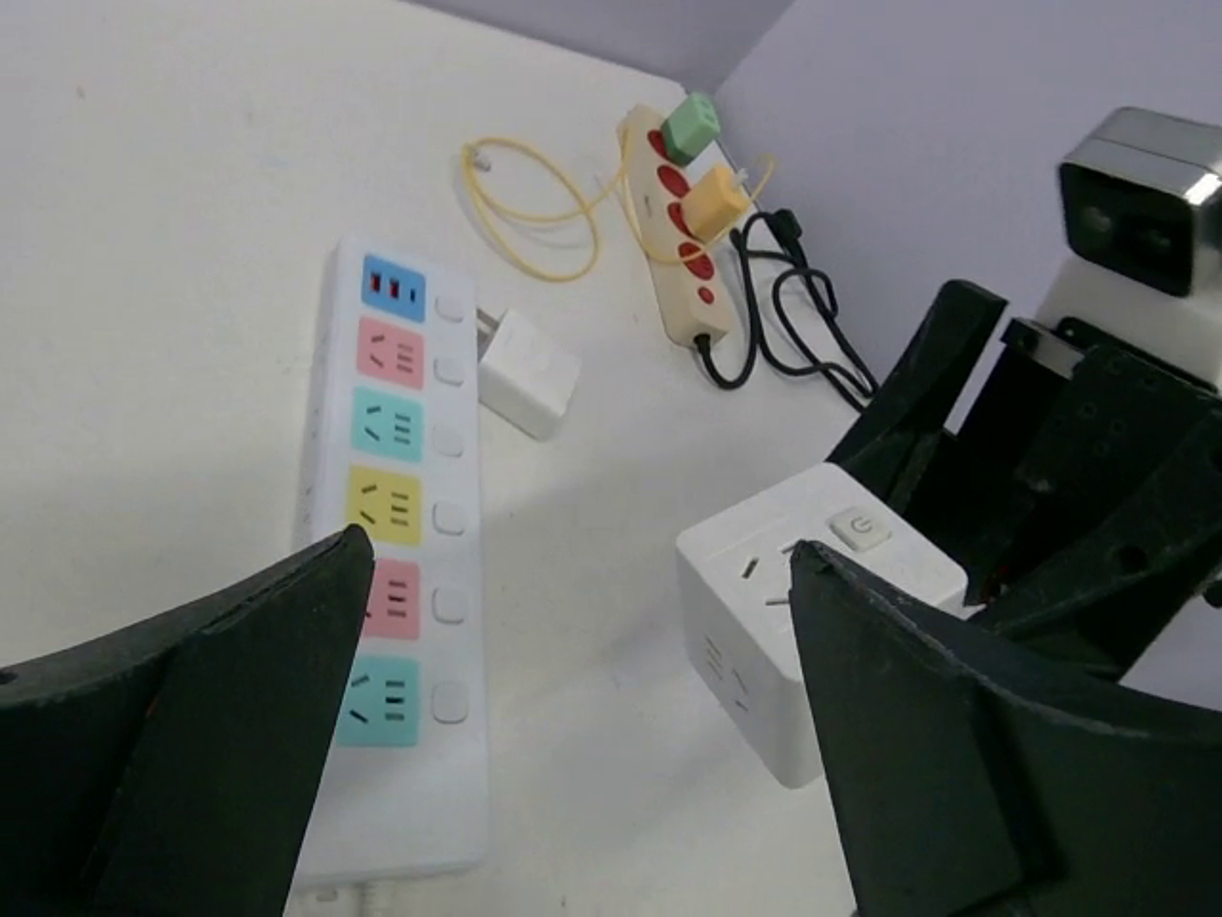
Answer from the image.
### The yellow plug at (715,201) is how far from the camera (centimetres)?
I'd say 58.6 centimetres.

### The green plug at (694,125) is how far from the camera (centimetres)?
I'd say 62.8 centimetres.

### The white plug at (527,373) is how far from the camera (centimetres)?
I'd say 41.8 centimetres.

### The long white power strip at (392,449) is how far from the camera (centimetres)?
I'd say 34.3 centimetres.

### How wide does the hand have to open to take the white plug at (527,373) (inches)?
2.3 inches, roughly.

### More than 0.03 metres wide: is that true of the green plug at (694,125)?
yes

